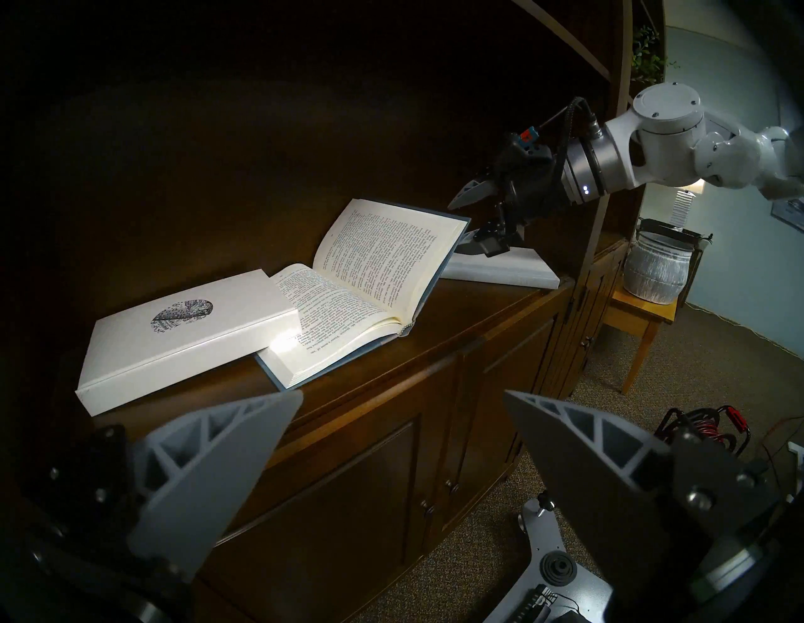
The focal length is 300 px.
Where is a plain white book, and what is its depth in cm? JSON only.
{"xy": [160, 342], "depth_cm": 28.5}
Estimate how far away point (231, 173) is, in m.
0.391
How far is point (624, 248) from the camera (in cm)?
99.9
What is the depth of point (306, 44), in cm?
37.7
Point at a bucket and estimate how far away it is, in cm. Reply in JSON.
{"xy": [657, 264], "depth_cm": 116.9}
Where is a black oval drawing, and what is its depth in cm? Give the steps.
Position in the image: (182, 312)
Edge pixels: (151, 324), (211, 302)
Size in the image = sqrt((211 - 151)**2 + (324 - 302)**2) = 64 px
Actual size ~ 7.3 cm
Depth = focal length * actual size / size in the image = 300 * 7.3 / 64 = 34.2 cm
